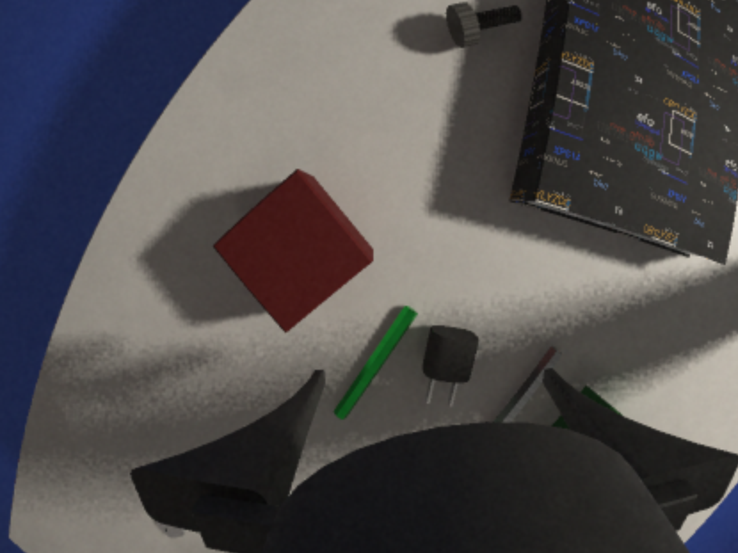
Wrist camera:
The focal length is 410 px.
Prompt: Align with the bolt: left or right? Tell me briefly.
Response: Going by the photo, right.

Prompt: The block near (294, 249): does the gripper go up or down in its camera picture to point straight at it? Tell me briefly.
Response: Up from the camera's view.

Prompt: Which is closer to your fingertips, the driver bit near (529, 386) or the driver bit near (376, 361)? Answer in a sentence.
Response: The driver bit near (376, 361) is nearest.

